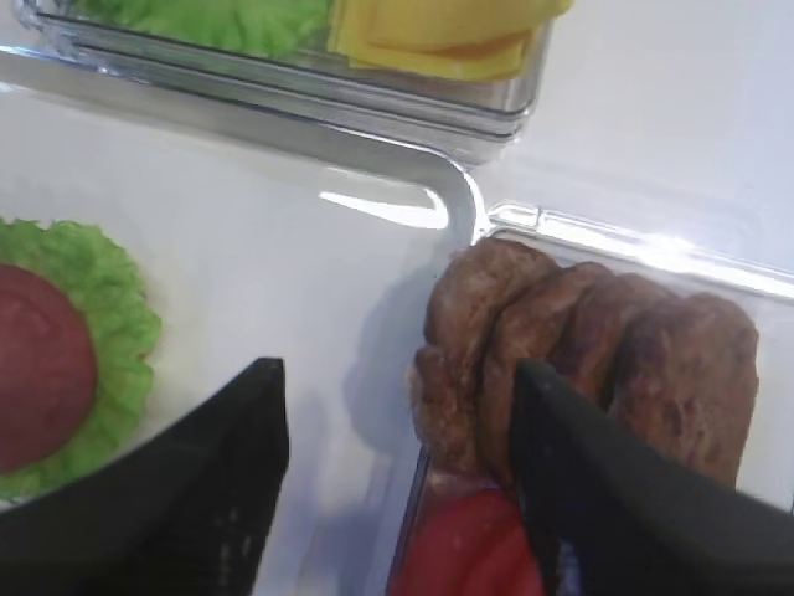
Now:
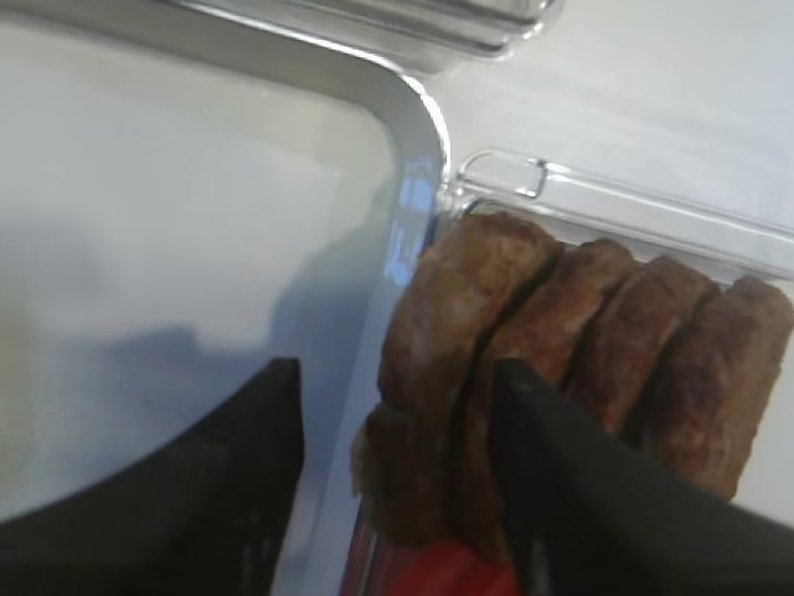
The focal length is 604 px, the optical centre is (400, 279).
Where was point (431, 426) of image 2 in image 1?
[456, 359]
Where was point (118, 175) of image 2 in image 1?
[269, 230]
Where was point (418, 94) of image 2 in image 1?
[462, 173]
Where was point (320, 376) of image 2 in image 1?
[393, 375]
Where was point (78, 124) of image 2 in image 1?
[248, 199]
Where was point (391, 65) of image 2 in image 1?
[441, 154]
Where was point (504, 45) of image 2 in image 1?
[511, 134]
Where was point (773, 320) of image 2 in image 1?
[718, 316]
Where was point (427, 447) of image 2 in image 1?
[453, 374]
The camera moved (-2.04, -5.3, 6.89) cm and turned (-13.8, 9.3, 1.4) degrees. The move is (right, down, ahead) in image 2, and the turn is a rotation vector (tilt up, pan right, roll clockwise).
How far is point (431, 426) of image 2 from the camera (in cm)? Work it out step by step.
In image 1: (456, 359)
Lens distortion: small
With the camera's turn undone = (456, 359) rotated by (13.8, -9.3, -1.4) degrees = (357, 212)
Parallax in y = 212 - 426 = -214 px
Pixels from centre = 212 - 279 = -67 px
Depth = (focal length * move down - pixels from centre * move ahead) / parallax = (604 * (-5.3) - (-67) * 6.89) / (-214) = (-3201.2 - (-461.63)) / (-214) = -2739.57 / (-214) = 12.8 cm
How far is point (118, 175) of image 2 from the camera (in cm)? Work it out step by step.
In image 1: (269, 230)
Lens distortion: small
With the camera's turn undone = (269, 230) rotated by (13.8, -9.3, -1.4) degrees = (148, 75)
Parallax in y = 75 - 175 = -100 px
Pixels from centre = 75 - 279 = -204 px
Depth = (focal length * move down - pixels from centre * move ahead) / parallax = (604 * (-5.3) - (-204) * 6.89) / (-100) = (-3201.2 - (-1405.56)) / (-100) = -1795.64 / (-100) = 18.0 cm
